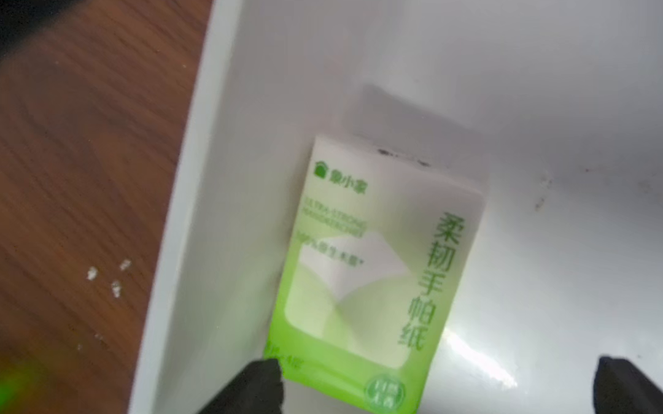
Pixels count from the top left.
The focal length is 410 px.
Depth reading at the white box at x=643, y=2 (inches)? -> ~4.2 inches
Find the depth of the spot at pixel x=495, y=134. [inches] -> ~5.1 inches
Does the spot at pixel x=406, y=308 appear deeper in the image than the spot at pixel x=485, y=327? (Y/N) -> N
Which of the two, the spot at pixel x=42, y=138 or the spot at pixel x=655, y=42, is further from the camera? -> the spot at pixel x=42, y=138
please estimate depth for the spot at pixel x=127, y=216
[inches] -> ~7.2 inches
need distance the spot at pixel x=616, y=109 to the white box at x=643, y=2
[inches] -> ~1.3 inches
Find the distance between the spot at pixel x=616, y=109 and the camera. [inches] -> ~4.6 inches
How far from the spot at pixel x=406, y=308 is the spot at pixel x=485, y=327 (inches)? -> ~1.7 inches
